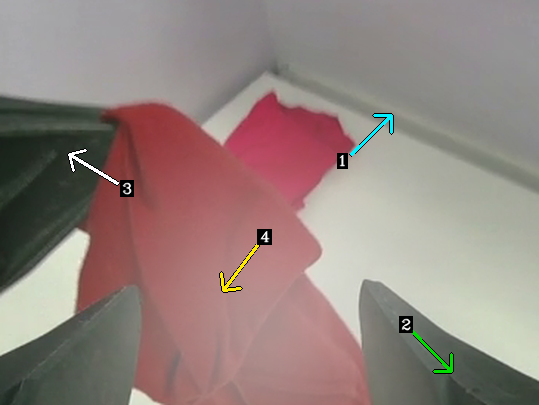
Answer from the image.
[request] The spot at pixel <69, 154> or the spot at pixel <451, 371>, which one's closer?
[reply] The spot at pixel <451, 371>
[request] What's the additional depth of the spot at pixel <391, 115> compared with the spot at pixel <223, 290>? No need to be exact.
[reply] ~655 mm
